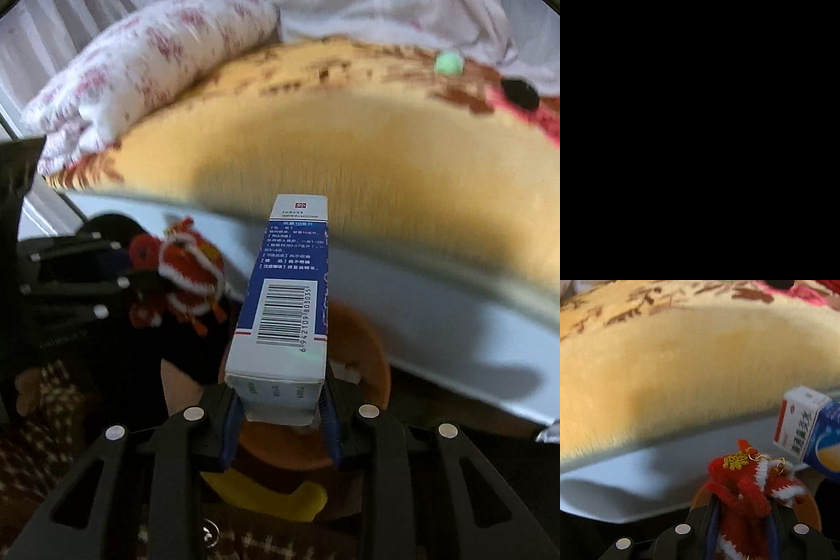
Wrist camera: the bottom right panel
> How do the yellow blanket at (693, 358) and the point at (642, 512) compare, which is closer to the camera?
the yellow blanket at (693, 358)
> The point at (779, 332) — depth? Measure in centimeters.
18.0 cm
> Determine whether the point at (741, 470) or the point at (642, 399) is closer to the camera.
the point at (741, 470)
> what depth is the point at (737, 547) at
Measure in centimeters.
8.0 cm
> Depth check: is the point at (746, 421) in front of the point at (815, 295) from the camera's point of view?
yes
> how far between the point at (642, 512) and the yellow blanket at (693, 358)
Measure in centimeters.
43.6 cm
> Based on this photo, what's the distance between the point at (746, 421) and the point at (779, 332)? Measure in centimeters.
10.2 cm
